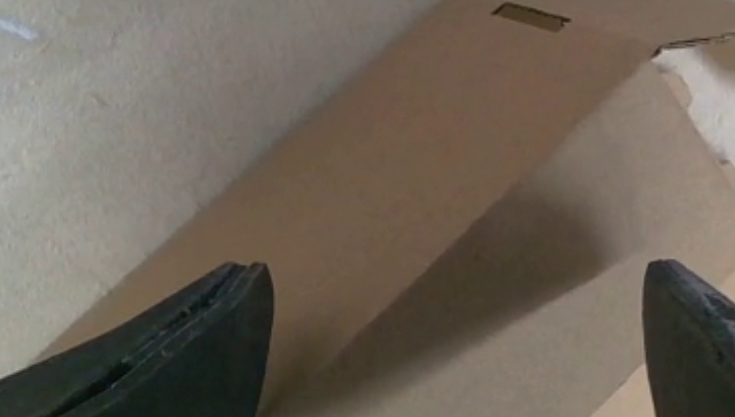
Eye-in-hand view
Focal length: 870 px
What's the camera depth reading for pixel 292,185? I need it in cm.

20.6

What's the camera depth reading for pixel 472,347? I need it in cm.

15.3

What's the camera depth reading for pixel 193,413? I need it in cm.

11.6

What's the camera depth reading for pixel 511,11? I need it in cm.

19.8

